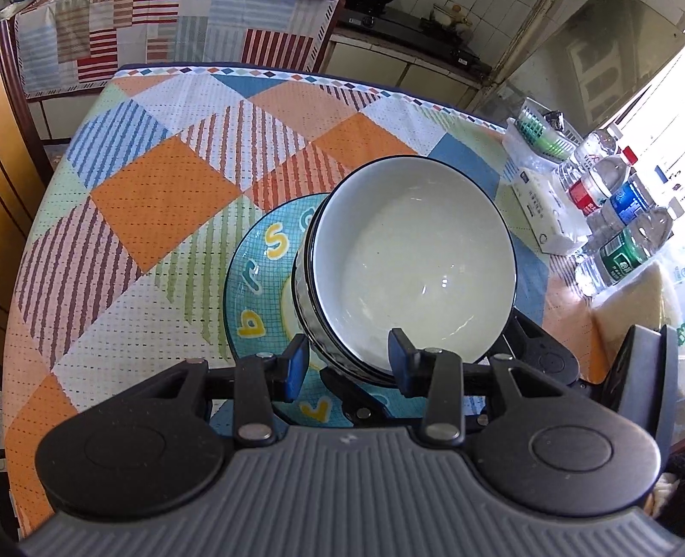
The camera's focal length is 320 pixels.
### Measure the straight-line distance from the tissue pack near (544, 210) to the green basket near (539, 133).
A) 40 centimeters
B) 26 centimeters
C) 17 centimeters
C

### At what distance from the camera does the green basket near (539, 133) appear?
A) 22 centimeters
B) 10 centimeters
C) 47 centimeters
C

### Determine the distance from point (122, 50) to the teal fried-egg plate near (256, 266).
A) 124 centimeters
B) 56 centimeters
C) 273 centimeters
A

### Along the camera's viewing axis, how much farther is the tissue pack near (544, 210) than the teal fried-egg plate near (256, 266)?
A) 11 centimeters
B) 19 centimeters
B

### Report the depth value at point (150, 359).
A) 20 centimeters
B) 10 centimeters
A

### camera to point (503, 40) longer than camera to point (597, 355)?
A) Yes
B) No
A

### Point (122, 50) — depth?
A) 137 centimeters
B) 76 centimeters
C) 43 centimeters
B

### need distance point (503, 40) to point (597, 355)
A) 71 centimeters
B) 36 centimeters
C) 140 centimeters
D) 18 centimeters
C

